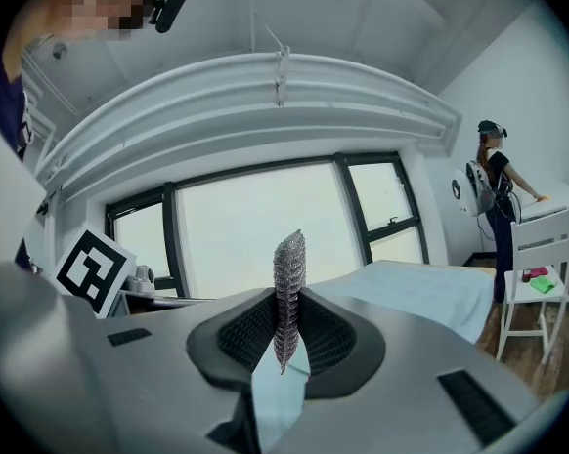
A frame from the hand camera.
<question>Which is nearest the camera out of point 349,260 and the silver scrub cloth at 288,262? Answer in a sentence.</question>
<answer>Between point 349,260 and the silver scrub cloth at 288,262, the lens is nearest to the silver scrub cloth at 288,262.</answer>
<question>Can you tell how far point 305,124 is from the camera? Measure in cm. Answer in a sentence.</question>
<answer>Seen from the camera, point 305,124 lies at a depth of 108.4 cm.</answer>
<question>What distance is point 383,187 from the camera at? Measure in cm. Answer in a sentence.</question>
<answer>From the viewpoint of this photo, point 383,187 is 144.4 cm away.</answer>
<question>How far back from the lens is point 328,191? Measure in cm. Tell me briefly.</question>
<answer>The camera sees point 328,191 at a depth of 139.7 cm.</answer>
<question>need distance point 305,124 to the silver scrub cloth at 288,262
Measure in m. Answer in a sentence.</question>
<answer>Measured in 3D, the distance from point 305,124 to the silver scrub cloth at 288,262 is 1.349 m.</answer>
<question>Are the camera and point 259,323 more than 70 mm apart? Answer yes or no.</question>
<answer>Yes.</answer>
